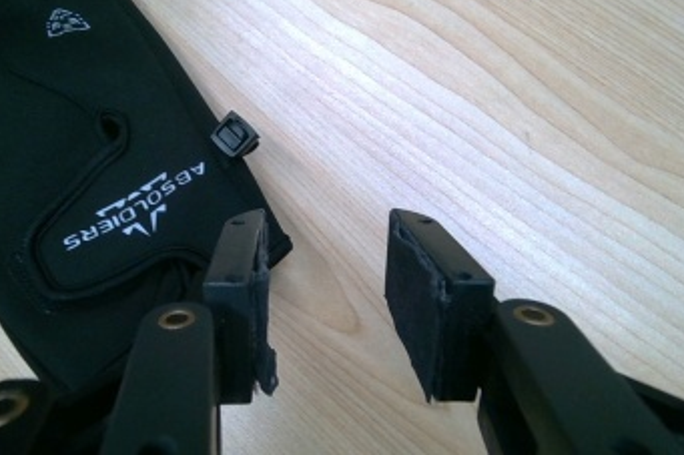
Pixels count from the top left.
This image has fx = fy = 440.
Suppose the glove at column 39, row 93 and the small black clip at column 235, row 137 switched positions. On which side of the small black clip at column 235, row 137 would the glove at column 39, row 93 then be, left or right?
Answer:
Right.
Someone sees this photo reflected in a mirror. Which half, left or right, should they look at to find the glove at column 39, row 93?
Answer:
Right.
